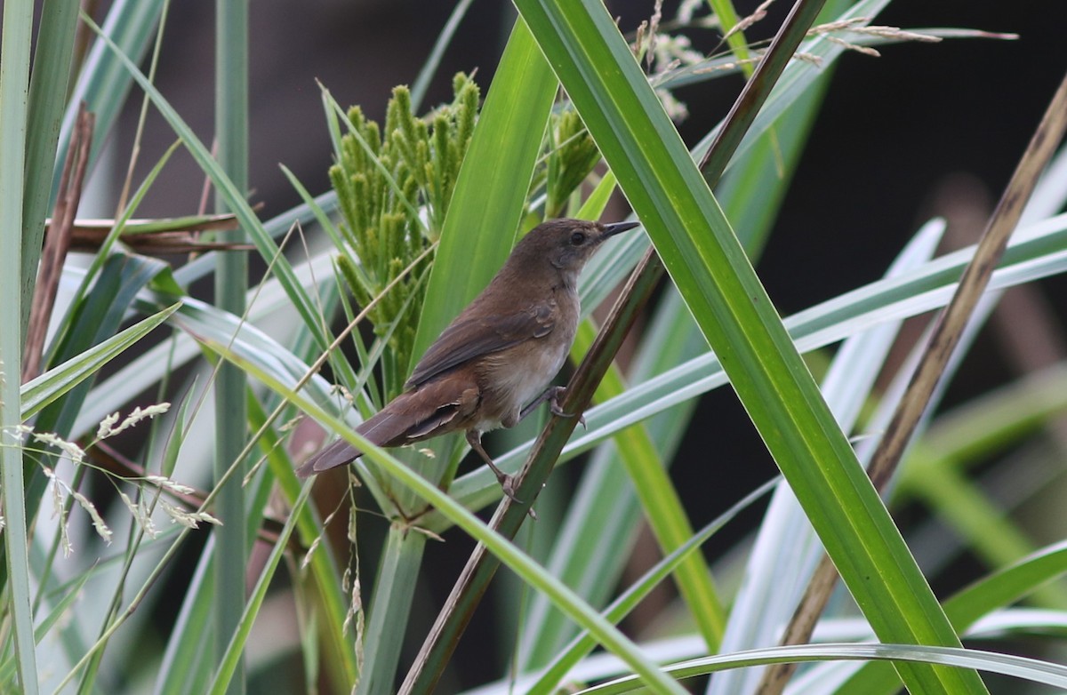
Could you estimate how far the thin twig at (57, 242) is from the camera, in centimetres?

52.9 centimetres

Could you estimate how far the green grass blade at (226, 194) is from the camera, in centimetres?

50.2 centimetres

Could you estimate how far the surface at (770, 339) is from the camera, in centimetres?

41.6 centimetres

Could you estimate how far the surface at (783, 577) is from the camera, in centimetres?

60.8 centimetres

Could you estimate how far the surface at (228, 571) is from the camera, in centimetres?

50.6 centimetres

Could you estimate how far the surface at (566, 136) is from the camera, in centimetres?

54.8 centimetres

